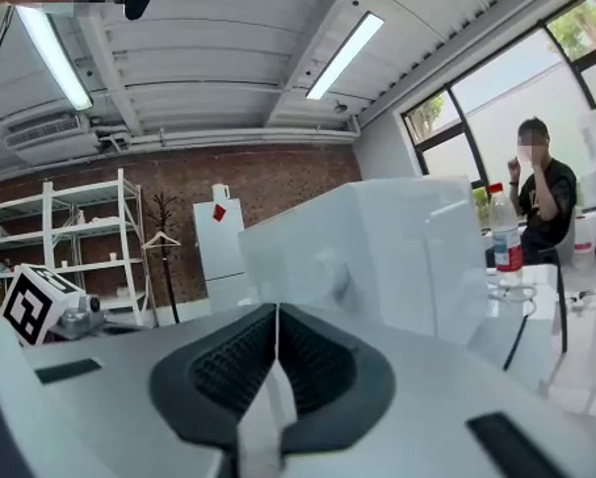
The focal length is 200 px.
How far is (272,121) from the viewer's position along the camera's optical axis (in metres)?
2.643

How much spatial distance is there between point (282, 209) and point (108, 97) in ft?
9.111

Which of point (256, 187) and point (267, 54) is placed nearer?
point (267, 54)

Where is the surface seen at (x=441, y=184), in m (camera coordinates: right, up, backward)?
(0.170, 0.058, -0.203)

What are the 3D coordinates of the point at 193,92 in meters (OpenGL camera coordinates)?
(-1.225, 1.720, -1.763)

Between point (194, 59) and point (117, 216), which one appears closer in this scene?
point (194, 59)

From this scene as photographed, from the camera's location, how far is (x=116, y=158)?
1965 millimetres

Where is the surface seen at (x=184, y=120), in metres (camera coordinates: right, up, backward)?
(-1.591, 1.647, -2.200)

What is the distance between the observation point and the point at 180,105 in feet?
6.215

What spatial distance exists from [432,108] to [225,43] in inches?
117.57

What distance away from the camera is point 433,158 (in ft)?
8.649

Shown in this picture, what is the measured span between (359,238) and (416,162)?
3450 millimetres

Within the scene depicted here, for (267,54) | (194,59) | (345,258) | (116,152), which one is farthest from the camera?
(116,152)

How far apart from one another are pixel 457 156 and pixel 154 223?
4315 mm

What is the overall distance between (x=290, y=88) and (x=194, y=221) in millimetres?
1901

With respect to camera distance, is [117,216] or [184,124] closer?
[117,216]

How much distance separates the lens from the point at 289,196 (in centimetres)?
303.7

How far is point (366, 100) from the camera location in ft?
8.982

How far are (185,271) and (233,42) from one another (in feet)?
8.895

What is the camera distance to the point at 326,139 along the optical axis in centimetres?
320.5

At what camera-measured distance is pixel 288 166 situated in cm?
305.7

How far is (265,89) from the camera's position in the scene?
1773mm

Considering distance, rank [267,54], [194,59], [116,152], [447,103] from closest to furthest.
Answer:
[194,59], [267,54], [116,152], [447,103]
